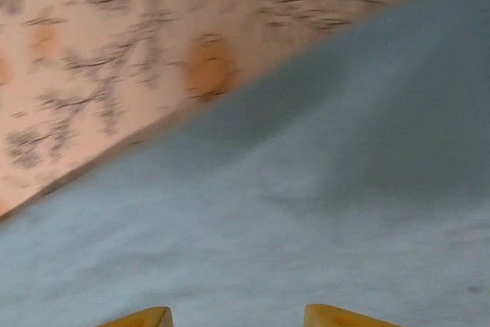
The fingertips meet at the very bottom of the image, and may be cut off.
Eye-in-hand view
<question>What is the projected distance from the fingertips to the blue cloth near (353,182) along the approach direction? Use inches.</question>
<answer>1.4in</answer>
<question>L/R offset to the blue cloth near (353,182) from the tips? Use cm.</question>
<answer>3.8cm to the right</answer>
